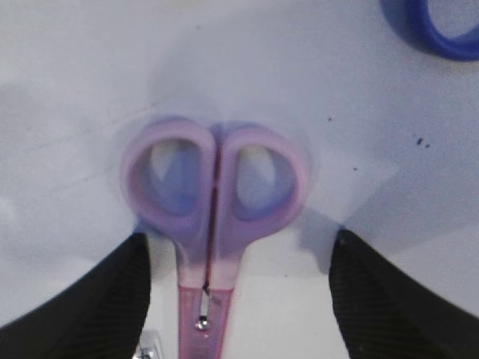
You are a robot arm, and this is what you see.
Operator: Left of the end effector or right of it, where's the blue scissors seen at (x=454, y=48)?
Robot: right
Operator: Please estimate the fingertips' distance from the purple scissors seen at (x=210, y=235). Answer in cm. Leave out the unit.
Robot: 1.3
